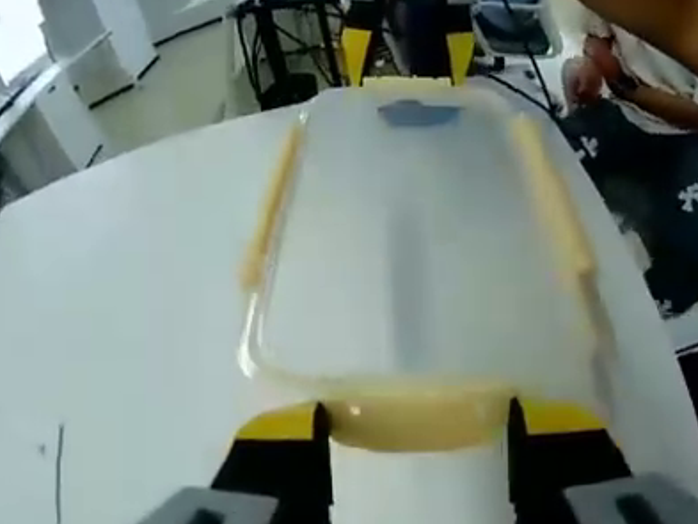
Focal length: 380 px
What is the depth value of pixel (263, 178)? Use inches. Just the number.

16

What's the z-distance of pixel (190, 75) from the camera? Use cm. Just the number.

268

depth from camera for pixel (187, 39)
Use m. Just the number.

3.50

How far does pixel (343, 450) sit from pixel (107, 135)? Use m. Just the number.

3.19

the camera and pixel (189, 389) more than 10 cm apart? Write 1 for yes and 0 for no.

1

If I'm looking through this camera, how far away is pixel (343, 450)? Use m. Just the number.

0.23

